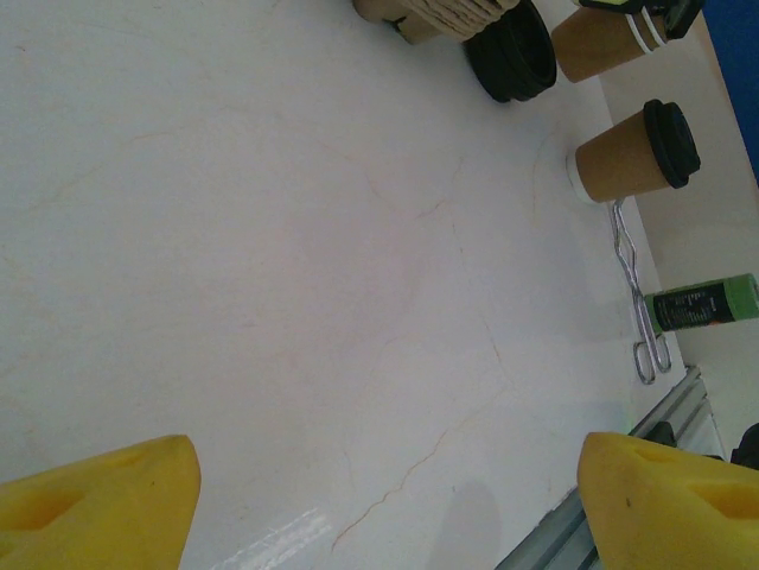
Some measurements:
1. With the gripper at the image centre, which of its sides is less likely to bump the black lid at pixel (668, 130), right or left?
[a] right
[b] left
[b] left
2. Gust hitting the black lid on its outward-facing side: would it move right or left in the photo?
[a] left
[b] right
[a] left
